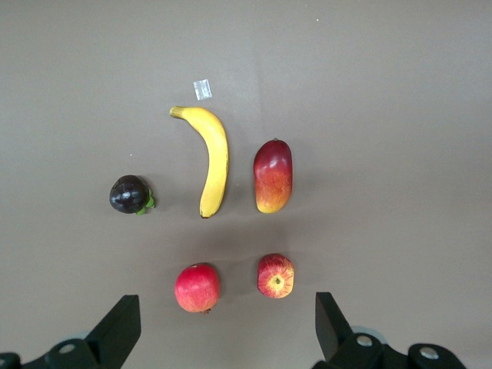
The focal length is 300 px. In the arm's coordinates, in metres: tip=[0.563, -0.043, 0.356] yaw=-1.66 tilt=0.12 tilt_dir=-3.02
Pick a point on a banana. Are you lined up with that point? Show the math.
Banana: at (207, 124)
Spot straight below the gripper: (237, 181)
Gap right in the picture: about -0.043 m
Gap up in the picture: about 0.098 m
Picture right, in the arm's axes = (cos(yaw), sin(yaw)) = (cos(-1.66), sin(-1.66)) = (-0.089, -0.996)
Picture up, in the arm's axes = (-sin(yaw), cos(yaw)) = (0.996, -0.089)
Move = gap right * picture right + gap up * picture up = -0.043 * (-0.089, -0.996) + 0.098 * (0.996, -0.089) = (0.101, 0.034) m
Goal = tip + move = (0.563, -0.043) + (0.101, 0.034) = (0.664, -0.009) m
Length of the move = sqrt(0.101^2 + 0.034^2) = 0.107 m
Lined up (within 0.02 m)? 0.107 >= 0.02, so no
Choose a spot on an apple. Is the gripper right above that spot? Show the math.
Apple: at (275, 268)
Spot straight below the gripper: (237, 181)
Gap right in the picture: about 0.059 m
Gap up in the picture: about -0.137 m
Picture right, in the arm's axes = (cos(yaw), sin(yaw)) = (cos(-1.66), sin(-1.66)) = (-0.089, -0.996)
Picture up, in the arm's axes = (-sin(yaw), cos(yaw)) = (0.996, -0.089)
Move = gap right * picture right + gap up * picture up = 0.059 * (-0.089, -0.996) + (-0.137) * (0.996, -0.089) = (-0.142, -0.047) m
Goal = tip + move = (0.563, -0.043) + (-0.142, -0.047) = (0.421, -0.090) m
Length of the move = sqrt((-0.142)^2 + (-0.047)^2) = 0.150 m
Lined up (within 0.02 m)? 0.150 >= 0.02, so no
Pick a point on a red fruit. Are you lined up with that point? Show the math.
Red fruit: at (197, 287)
Spot straight below the gripper: (237, 181)
Gap right in the picture: about -0.070 m
Gap up in the picture: about -0.163 m
Picture right, in the arm's axes = (cos(yaw), sin(yaw)) = (cos(-1.66), sin(-1.66)) = (-0.089, -0.996)
Picture up, in the arm's axes = (-sin(yaw), cos(yaw)) = (0.996, -0.089)
Move = gap right * picture right + gap up * picture up = -0.070 * (-0.089, -0.996) + (-0.163) * (0.996, -0.089) = (-0.156, 0.084) m
Goal = tip + move = (0.563, -0.043) + (-0.156, 0.084) = (0.407, 0.041) m
Length of the move = sqrt((-0.156)^2 + 0.084^2) = 0.177 m
Lined up (within 0.02 m)? 0.177 >= 0.02, so no
